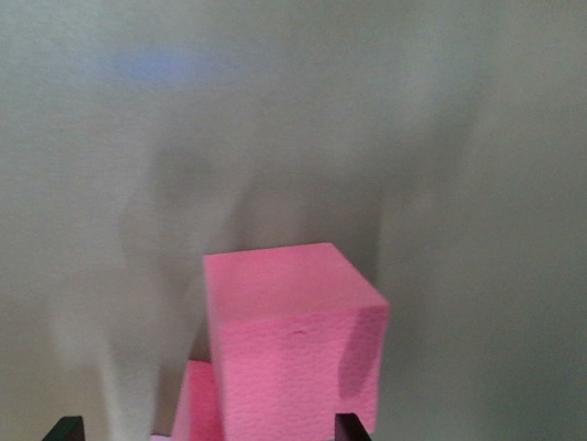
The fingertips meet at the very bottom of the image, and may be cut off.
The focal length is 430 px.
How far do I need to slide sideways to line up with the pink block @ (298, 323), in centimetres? 3.0 centimetres right
